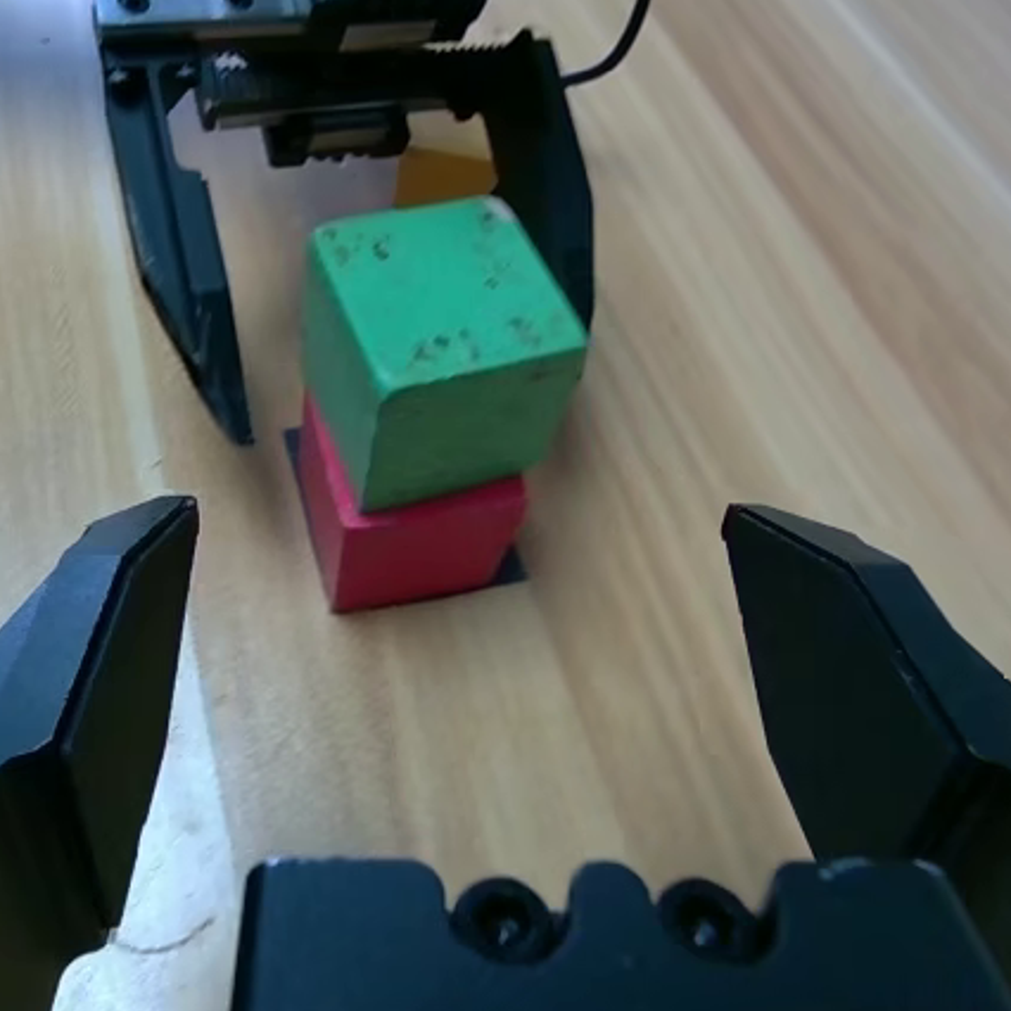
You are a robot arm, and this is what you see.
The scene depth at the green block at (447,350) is 161 mm.
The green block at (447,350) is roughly 56 mm across.
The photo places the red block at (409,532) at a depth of 192 mm.
